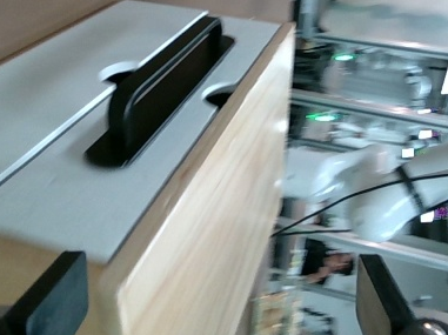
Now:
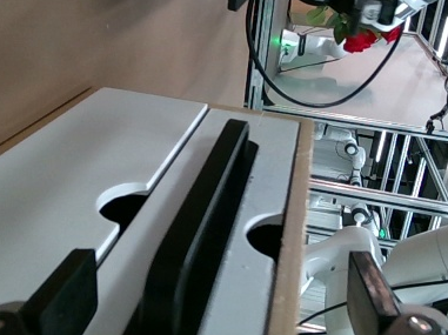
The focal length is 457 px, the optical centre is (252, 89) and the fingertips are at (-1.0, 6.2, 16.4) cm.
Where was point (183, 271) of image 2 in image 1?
[133, 96]
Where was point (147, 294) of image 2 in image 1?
[110, 111]
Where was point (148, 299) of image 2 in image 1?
[110, 114]
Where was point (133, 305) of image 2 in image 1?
[107, 127]
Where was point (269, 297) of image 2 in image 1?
[204, 128]
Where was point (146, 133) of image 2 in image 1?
[149, 31]
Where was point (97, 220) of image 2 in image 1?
[98, 84]
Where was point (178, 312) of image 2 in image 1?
[129, 123]
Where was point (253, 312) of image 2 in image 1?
[189, 135]
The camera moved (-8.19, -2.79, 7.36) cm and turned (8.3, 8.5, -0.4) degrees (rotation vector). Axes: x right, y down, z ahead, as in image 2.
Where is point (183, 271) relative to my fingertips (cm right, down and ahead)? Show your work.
Match in image 1: (133, 96)
Lens distortion: small
Corrected for the turn = (133, 96) rotated by (-8.3, -8.5, 0.4) degrees = (55, 164)
Parallax in x = 55 - 183 = -128 px
Pixels from centre = 55 - 252 = -197 px
Depth = (focal length * move right - pixels from centre * move ahead) / parallax = (457 * (-8.19) - (-197) * 7.36) / (-128) = (-3742.83 - (-1449.92)) / (-128) = -2292.91 / (-128) = 17.9 cm
Right of the camera = (x - centre x) * depth / focal length = (183 - 252) * 17.9 / 457 = -2.7 cm
Down from the camera = (y - centre y) * depth / focal length = (271 - 89) * 17.9 / 457 = 7.1 cm
From the fingertips = (right, down, depth) - fingertips = (-2.7, 7.1, 17.9) - (-1.0, 6.2, 16.4) = (-1.7, 0.9, 1.5) cm
If I closed now, would that point be between the fingertips? maybe
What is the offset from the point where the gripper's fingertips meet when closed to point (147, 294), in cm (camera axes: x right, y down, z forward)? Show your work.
Match in image 1: (110, 111)
Lens distortion: small
Corrected for the turn = (110, 111) rotated by (-8.3, -8.5, 0.4) degrees = (27, 181)
Parallax in x = 27 - 147 = -120 px
Pixels from centre = 27 - 252 = -225 px
Depth = (focal length * move right - pixels from centre * move ahead) / parallax = (457 * (-8.19) - (-225) * 7.36) / (-120) = (-3742.83 - (-1656)) / (-120) = -2086.83 / (-120) = 17.4 cm
Right of the camera = (x - centre x) * depth / focal length = (147 - 252) * 17.4 / 457 = -4.0 cm
Down from the camera = (y - centre y) * depth / focal length = (294 - 89) * 17.4 / 457 = 7.8 cm
From the fingertips = (right, down, depth) - fingertips = (-4.0, 7.8, 17.4) - (-1.0, 6.2, 16.4) = (-3.0, 1.6, 1.0) cm
If I closed now, would that point be between the fingertips? maybe
